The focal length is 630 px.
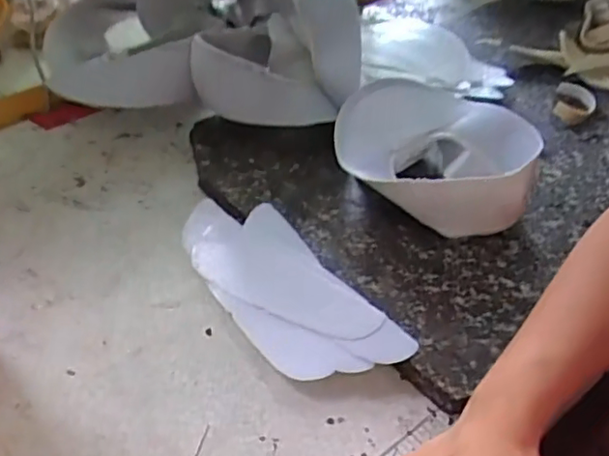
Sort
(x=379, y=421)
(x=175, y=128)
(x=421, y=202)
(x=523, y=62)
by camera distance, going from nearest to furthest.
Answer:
(x=379, y=421)
(x=421, y=202)
(x=175, y=128)
(x=523, y=62)

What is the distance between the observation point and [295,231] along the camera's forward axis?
0.499 m

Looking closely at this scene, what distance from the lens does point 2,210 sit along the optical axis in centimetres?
53.3

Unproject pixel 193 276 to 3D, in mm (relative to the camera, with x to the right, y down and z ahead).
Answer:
(-85, 37, 484)

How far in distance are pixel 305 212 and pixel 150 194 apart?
14.3cm

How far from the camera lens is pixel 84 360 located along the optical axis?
42.7 cm

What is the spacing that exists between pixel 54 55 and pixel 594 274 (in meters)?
0.513

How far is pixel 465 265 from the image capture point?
486mm

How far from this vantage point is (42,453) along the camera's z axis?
0.383 m

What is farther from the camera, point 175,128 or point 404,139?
point 175,128

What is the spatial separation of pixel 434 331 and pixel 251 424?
14.0 centimetres

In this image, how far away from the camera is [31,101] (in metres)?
0.634

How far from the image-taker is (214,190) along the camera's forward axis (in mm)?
537

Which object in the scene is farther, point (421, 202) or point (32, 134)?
point (32, 134)

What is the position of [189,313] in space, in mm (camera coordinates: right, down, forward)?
(-84, 62, 461)

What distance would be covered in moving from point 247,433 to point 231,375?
44mm

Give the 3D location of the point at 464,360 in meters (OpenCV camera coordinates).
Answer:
(0.107, 0.089, 0.422)

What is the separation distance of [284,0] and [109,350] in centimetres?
45.3

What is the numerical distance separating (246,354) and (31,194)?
25.2 centimetres

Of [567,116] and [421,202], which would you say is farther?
[567,116]

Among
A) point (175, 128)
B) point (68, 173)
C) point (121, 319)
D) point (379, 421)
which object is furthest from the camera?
point (175, 128)

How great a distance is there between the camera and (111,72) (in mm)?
616

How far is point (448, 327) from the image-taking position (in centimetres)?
44.3
